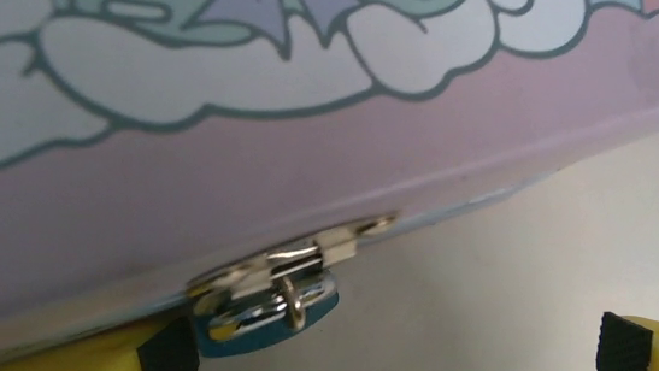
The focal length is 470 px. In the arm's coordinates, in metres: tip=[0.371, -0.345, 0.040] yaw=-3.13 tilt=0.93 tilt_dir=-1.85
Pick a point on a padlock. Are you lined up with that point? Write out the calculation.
Padlock: at (268, 308)
Going straight down, the gripper lands at: (366, 344)
Gap right in the image: about -0.026 m
Gap up in the image: about 0.003 m
Image right, in the arm's axes = (cos(yaw), sin(yaw)) = (cos(-3.13), sin(-3.13)) = (-1.000, -0.012)
Image up, in the arm's axes = (-sin(yaw), cos(yaw)) = (0.012, -1.000)
Move = gap right * image right + gap up * image up = -0.026 * (-1.000, -0.012) + 0.003 * (0.012, -1.000) = (0.026, -0.003) m
New position = tip + move = (0.371, -0.345) + (0.026, -0.003) = (0.397, -0.348) m
Length of the move = sqrt(0.026^2 + (-0.003)^2) = 0.026 m
Lined up (within 0.02 m)? 0.026 >= 0.02, so no
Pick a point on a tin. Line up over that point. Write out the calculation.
Tin: at (363, 154)
Going straight down, the gripper lands at: (366, 344)
Gap right in the image: about -0.024 m
Gap up in the image: about 0.013 m
Image right, in the arm's axes = (cos(yaw), sin(yaw)) = (cos(-3.13), sin(-3.13)) = (-1.000, -0.012)
Image up, in the arm's axes = (-sin(yaw), cos(yaw)) = (0.012, -1.000)
Move = gap right * image right + gap up * image up = -0.024 * (-1.000, -0.012) + 0.013 * (0.012, -1.000) = (0.024, -0.013) m
New position = tip + move = (0.371, -0.345) + (0.024, -0.013) = (0.395, -0.358) m
Length of the move = sqrt(0.024^2 + (-0.013)^2) = 0.027 m
Lined up before the move (within 0.02 m)? 0.027 >= 0.02, so no
